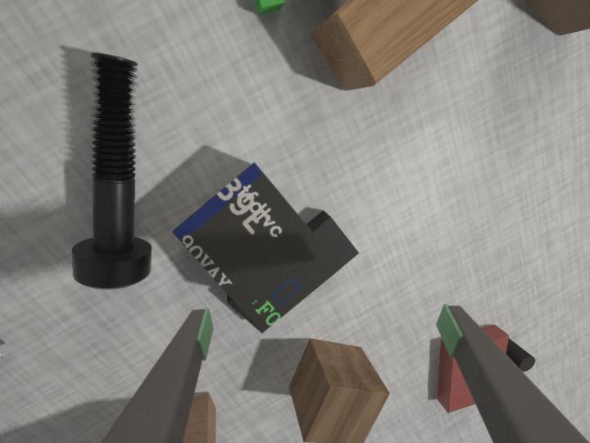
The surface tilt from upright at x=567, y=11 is 0°.
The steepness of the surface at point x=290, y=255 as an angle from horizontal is 17°.
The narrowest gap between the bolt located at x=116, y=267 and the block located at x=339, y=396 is 13 cm.
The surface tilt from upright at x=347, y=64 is 0°.
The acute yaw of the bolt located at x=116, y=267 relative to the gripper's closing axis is 79°.
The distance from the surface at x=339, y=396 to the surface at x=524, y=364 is 19 cm.
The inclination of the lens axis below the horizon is 67°.
